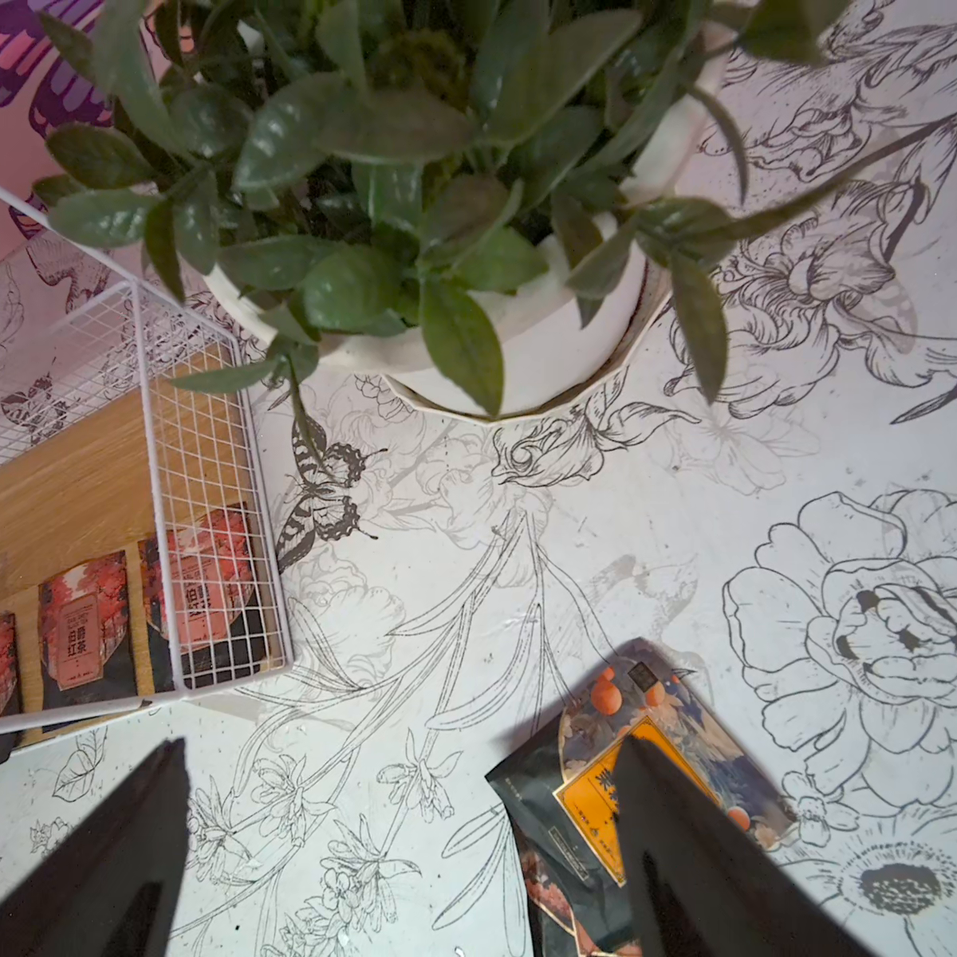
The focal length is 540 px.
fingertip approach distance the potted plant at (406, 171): 4.8 cm
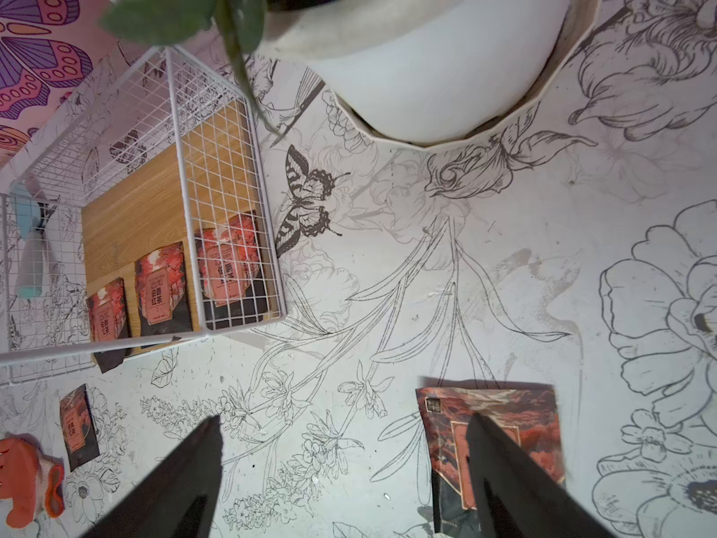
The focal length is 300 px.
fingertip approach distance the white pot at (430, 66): 7.1 cm
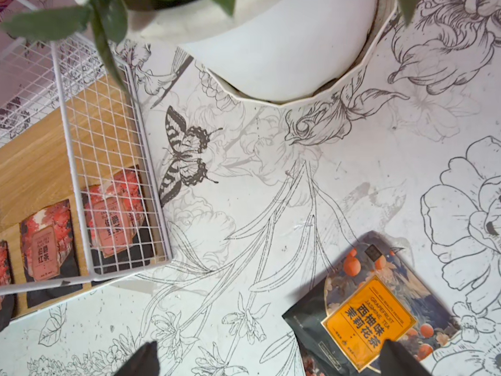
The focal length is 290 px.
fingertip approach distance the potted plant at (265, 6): 5.7 cm
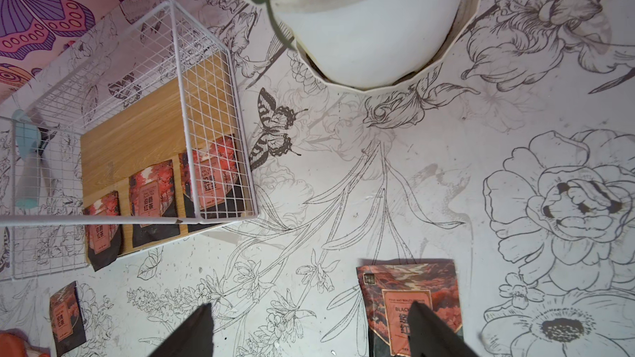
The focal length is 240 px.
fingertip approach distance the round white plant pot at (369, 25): 9.0 cm
